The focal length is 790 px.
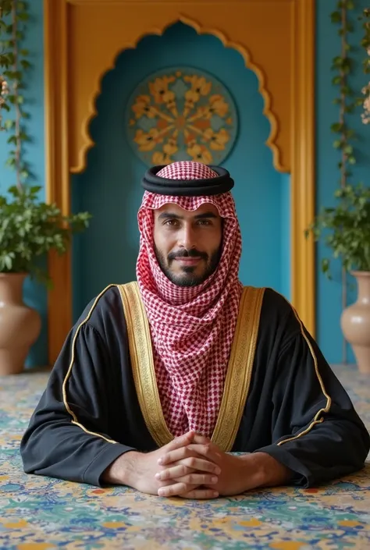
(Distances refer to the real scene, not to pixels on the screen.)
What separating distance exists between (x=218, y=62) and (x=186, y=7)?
46 centimetres

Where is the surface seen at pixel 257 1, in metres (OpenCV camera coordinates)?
(0.46, -1.76, 5.11)

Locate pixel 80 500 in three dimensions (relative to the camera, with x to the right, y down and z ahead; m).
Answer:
(-0.22, 0.48, 1.68)

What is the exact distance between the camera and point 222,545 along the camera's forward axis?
1438mm

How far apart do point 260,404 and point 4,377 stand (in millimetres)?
2886

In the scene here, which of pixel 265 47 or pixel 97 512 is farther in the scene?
pixel 265 47

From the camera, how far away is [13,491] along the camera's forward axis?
1787mm

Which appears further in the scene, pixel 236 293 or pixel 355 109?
pixel 355 109

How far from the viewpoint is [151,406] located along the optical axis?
6.63ft

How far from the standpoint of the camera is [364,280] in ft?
15.6

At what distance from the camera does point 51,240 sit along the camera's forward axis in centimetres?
470

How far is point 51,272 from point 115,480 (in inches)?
137

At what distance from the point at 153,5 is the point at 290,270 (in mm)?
1927

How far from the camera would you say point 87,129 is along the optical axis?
514 cm

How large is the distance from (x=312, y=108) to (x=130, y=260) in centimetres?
160

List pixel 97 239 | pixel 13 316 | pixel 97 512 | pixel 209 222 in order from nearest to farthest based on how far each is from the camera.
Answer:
1. pixel 97 512
2. pixel 209 222
3. pixel 13 316
4. pixel 97 239

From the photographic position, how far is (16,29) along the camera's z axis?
505cm

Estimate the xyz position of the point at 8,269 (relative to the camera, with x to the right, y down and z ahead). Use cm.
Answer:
(-108, -3, 483)

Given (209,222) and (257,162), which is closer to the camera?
(209,222)

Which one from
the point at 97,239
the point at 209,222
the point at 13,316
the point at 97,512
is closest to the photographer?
the point at 97,512

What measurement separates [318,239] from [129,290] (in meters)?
3.09

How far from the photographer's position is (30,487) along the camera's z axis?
1809 millimetres

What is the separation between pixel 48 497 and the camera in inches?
67.6
